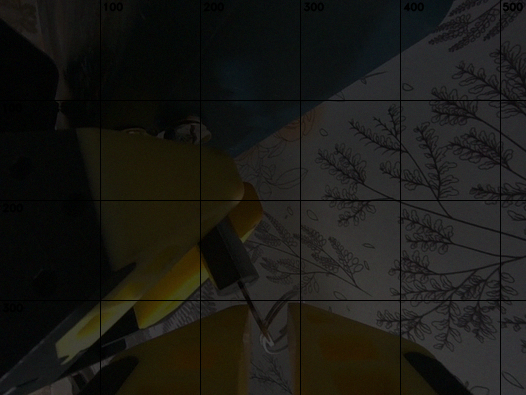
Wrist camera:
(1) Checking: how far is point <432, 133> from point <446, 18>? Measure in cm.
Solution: 4 centimetres
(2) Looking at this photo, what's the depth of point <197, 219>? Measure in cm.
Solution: 8 centimetres
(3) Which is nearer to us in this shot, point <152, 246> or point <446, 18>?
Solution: point <152, 246>
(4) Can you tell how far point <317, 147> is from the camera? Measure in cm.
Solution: 14 centimetres
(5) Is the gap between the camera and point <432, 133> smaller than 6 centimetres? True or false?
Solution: false
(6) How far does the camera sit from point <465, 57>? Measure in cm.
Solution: 10 centimetres
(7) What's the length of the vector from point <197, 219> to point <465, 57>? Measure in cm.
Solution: 10 centimetres
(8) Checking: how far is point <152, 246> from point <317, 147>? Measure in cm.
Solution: 9 centimetres
